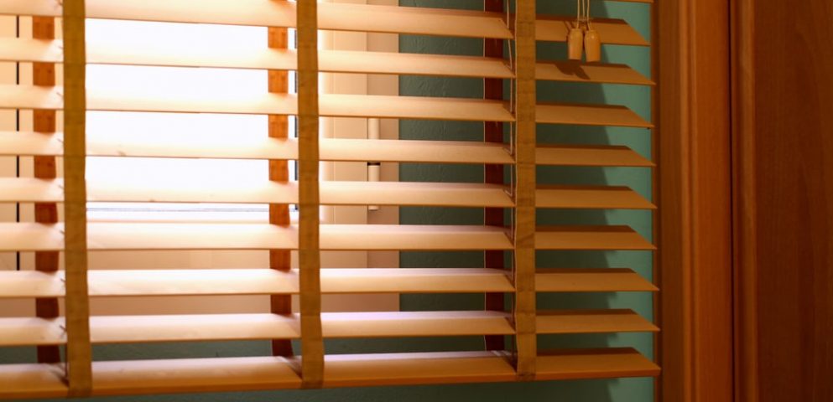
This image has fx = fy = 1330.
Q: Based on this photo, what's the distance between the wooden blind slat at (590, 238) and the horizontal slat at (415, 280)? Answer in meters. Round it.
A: 0.2 metres
